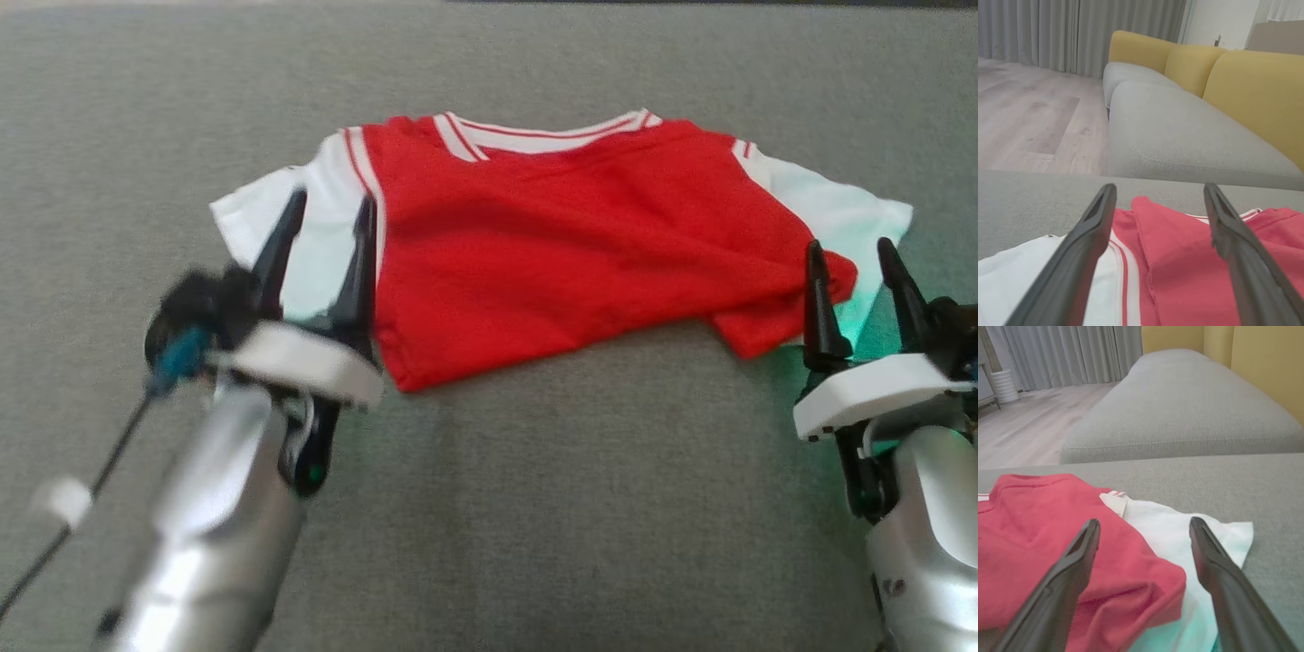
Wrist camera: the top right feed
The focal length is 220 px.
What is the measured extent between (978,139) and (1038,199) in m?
1.11

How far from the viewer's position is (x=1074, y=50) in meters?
3.20

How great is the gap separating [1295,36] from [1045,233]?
61.74 inches

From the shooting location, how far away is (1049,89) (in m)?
2.21

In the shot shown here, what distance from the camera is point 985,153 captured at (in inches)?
40.37

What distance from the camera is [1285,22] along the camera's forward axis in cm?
127.4

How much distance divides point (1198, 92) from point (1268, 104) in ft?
2.52

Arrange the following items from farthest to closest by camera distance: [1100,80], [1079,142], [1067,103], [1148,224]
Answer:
1. [1100,80]
2. [1067,103]
3. [1079,142]
4. [1148,224]

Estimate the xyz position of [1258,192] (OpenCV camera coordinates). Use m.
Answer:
(0.216, 0.053, 0.386)

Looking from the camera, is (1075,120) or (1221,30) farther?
(1221,30)

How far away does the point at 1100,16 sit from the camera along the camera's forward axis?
3058 millimetres

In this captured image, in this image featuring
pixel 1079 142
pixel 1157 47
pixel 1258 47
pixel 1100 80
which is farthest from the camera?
pixel 1100 80

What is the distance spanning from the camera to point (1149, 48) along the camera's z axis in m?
2.51

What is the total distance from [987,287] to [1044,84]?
2.54m

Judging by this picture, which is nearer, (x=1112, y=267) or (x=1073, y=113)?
(x=1112, y=267)

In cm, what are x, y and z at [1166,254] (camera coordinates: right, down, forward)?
(2.0, 7.1, 16.7)

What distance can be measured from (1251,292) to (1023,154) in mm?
1178

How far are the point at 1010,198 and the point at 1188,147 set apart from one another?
422mm

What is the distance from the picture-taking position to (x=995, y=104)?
1607 millimetres

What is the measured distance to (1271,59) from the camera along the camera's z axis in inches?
37.89

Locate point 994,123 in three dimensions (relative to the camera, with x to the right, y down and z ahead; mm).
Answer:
(-835, -223, 1328)

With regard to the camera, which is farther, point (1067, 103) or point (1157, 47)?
point (1157, 47)

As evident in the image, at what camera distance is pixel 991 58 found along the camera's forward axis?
310.7 centimetres
